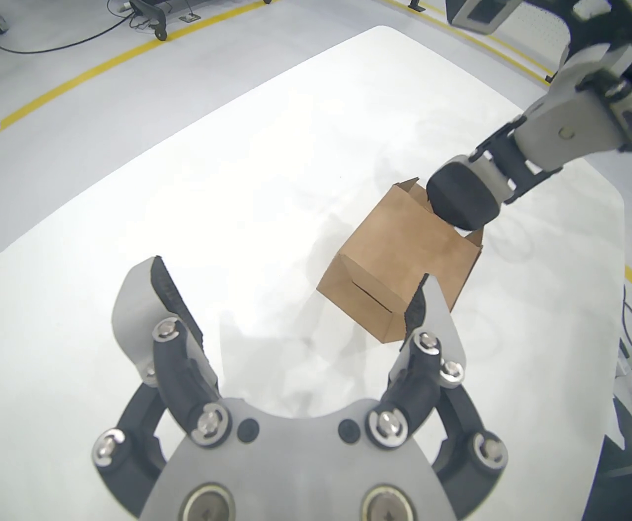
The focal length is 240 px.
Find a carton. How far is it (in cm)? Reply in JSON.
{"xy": [406, 256], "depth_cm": 16.4}
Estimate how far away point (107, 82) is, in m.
1.203
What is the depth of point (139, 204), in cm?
23.3
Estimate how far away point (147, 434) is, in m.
0.072
